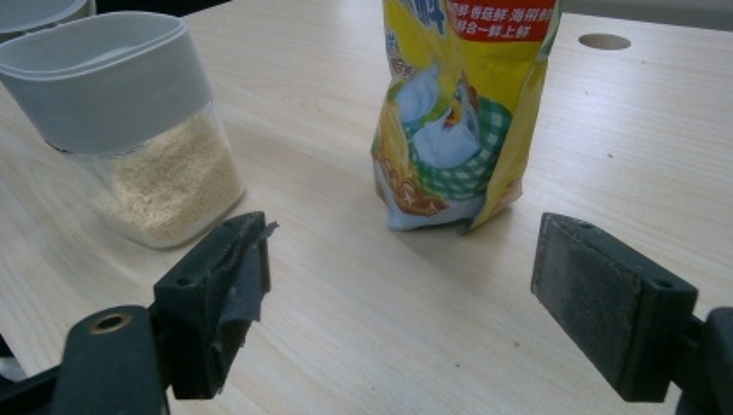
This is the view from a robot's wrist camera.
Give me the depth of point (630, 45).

about 37.9 cm

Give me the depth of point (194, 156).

about 20.0 cm

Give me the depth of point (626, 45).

about 37.9 cm

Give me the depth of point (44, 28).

about 17.9 cm

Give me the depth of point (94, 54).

about 19.4 cm

